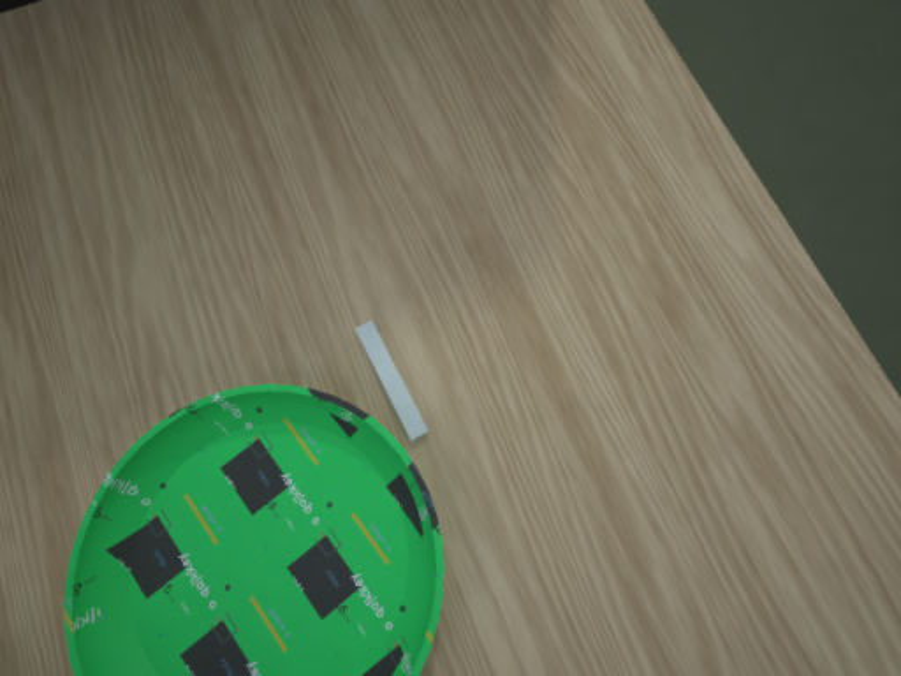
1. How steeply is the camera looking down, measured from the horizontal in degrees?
~76°
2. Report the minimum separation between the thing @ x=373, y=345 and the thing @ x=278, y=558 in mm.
~14 millimeters
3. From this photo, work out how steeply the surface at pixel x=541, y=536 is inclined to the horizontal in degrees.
~0°
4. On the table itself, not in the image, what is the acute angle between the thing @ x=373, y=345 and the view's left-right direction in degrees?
~62°
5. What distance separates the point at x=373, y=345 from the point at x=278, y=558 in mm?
~125 millimeters
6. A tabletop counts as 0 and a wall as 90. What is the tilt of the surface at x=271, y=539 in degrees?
~0°
